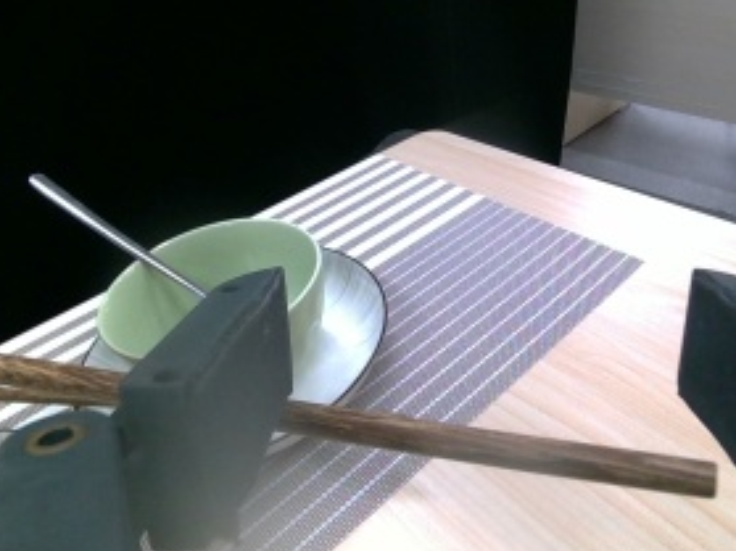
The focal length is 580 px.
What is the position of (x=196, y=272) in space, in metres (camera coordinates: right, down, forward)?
(-0.106, -0.002, 0.375)

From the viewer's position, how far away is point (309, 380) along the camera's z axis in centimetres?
34.5

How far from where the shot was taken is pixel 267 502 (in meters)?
0.295

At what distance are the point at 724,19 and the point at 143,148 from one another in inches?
53.49

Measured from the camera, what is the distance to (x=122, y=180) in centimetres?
132.5

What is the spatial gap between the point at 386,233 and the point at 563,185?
0.159m

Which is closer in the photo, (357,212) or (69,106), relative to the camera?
(357,212)

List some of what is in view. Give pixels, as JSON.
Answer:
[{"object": "chopstick", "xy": [499, 452]}]

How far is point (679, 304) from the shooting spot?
1.130ft

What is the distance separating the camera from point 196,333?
6.6 cm

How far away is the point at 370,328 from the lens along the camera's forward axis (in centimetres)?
34.8

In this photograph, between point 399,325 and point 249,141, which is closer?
point 399,325

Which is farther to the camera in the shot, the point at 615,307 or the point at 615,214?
the point at 615,214

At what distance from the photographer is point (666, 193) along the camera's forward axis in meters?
1.558

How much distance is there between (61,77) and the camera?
1168 millimetres

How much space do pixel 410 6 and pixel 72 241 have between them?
102.2 centimetres

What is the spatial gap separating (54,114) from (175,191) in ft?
0.993

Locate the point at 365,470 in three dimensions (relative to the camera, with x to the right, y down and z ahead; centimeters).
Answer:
(-0.1, 10.0, 29.8)
